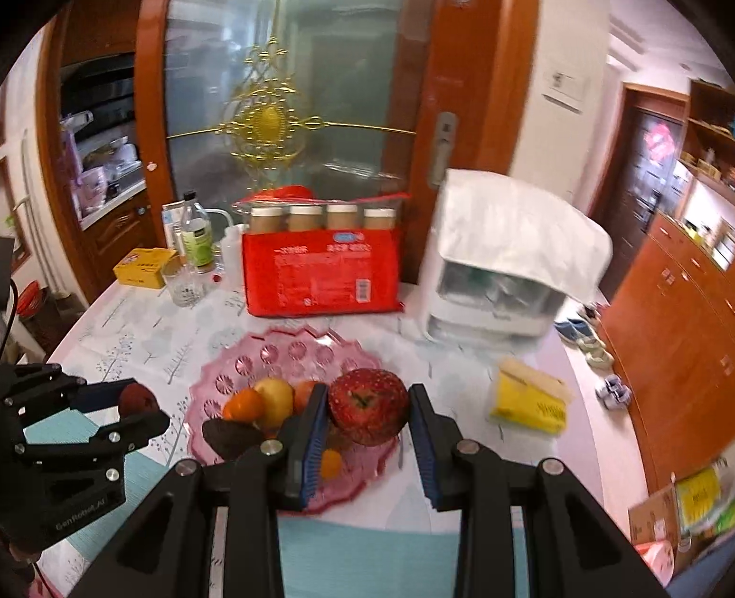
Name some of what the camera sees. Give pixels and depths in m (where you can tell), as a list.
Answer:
- brighter strawberry (368, 406): 0.100 m
- glass (183, 286)
- yellow box (144, 268): 0.544 m

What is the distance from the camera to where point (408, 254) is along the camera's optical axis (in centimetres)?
62.0

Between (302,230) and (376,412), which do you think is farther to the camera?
(302,230)

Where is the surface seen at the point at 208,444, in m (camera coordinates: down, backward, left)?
(0.164, -0.267, 0.185)

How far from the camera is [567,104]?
1.143 ft

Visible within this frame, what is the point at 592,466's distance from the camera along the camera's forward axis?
1.046 ft

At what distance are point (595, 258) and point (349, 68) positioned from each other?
0.546m

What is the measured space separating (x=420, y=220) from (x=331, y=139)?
0.811 ft

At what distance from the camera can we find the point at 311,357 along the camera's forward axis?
0.424 meters

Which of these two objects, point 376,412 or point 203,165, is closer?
point 376,412

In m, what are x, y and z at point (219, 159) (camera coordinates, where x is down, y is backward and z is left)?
(-0.331, -0.562, 0.345)

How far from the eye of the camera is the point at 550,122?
0.385 metres

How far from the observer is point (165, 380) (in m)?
0.389

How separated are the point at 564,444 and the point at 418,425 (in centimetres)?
45.1

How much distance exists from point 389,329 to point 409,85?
468 mm

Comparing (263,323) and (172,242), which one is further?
(172,242)

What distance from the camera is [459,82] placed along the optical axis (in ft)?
1.284

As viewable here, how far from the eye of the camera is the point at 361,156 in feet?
1.780
